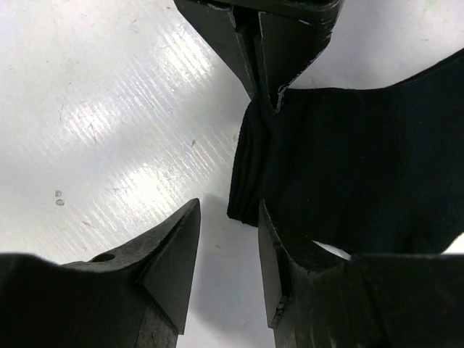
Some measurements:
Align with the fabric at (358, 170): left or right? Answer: Going by the photo, right.
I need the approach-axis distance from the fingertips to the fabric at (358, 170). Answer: I'd say 2.2 cm.
